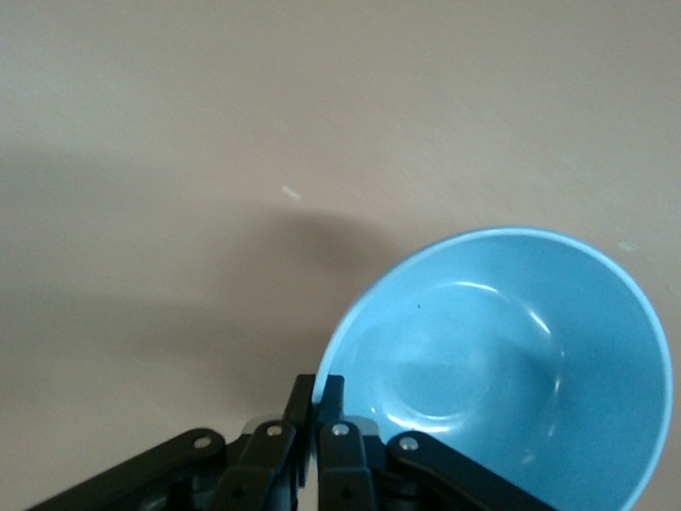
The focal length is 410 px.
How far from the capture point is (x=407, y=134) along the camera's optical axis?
0.247m

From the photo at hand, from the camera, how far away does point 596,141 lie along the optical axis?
269mm

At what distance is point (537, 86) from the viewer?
0.255m

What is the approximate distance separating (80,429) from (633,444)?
28.7cm

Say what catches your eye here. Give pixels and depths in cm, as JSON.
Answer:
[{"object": "blue bowl", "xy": [510, 362], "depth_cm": 18.6}]

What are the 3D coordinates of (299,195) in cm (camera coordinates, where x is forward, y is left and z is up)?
(24.3, 2.6, 3.8)

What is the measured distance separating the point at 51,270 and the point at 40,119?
0.081m

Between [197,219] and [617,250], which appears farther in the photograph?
[617,250]

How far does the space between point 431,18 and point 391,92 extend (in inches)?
1.87

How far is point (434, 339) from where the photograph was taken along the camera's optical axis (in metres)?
0.183

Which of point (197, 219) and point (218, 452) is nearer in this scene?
point (218, 452)

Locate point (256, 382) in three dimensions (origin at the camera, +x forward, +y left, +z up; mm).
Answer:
(261, 55, -78)

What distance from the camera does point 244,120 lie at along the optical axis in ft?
0.755

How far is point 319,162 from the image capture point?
0.242m

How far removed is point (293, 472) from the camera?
114 mm

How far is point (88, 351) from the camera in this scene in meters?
0.239

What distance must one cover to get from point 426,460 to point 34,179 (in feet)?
0.777

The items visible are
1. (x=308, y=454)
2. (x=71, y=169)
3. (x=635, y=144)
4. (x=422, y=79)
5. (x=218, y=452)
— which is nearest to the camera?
(x=218, y=452)
